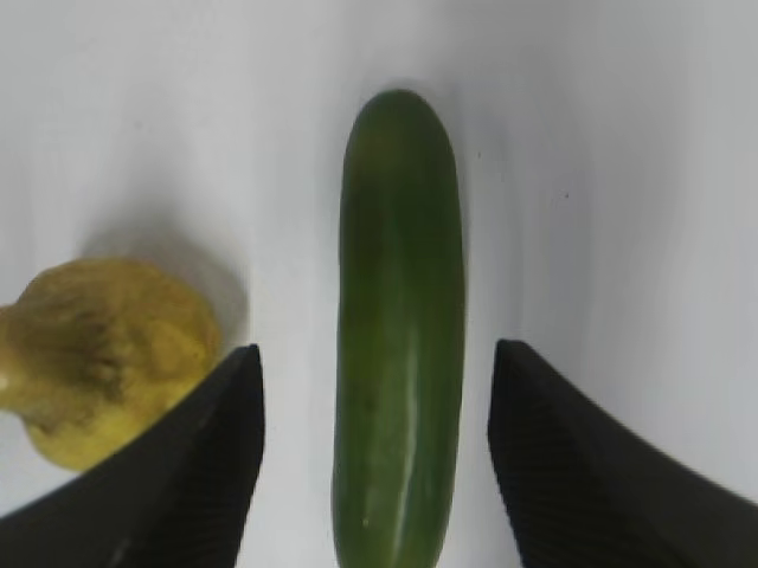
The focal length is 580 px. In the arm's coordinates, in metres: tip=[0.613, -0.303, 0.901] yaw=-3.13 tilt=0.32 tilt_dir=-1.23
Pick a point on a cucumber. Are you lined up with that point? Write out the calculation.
Cucumber: at (400, 296)
Where the gripper would land: (393, 319)
Gap right in the image ≈ 0.002 m
Gap up in the image ≈ 0.008 m
Image right, in the arm's axes = (cos(yaw), sin(yaw)) = (cos(-3.13), sin(-3.13)) = (-1.000, -0.012)
Image up, in the arm's axes = (-sin(yaw), cos(yaw)) = (0.012, -1.000)
Move = gap right × image right + gap up × image up = 0.002 × (-1.000, -0.012) + 0.008 × (0.012, -1.000) = (-0.002, -0.008) m
Goal = tip + move = (0.613, -0.303) + (-0.002, -0.008) = (0.611, -0.311) m
Length of the move = √((-0.002)² + (-0.008)²) = 0.008 m
Lined up (within 0.02 m)? 0.008 < 0.02, so yes
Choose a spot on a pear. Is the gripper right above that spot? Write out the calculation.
Pear: at (114, 350)
Where the gripper would land: (393, 319)
Gap right in the image ≈ -0.082 m
Gap up in the image ≈ -0.007 m
Image right, in the arm's axes = (cos(yaw), sin(yaw)) = (cos(-3.13), sin(-3.13)) = (-1.000, -0.012)
Image up, in the arm's axes = (-sin(yaw), cos(yaw)) = (0.012, -1.000)
Move = gap right × image right + gap up × image up = -0.082 × (-1.000, -0.012) + (-0.007) × (0.012, -1.000) = (0.082, 0.008) m
Goal = tip + move = (0.613, -0.303) + (0.082, 0.008) = (0.695, -0.295) m
Length of the move = √(0.082² + 0.008²) = 0.082 m
Lined up (within 0.02 m)? 0.082 ≥ 0.02, so no
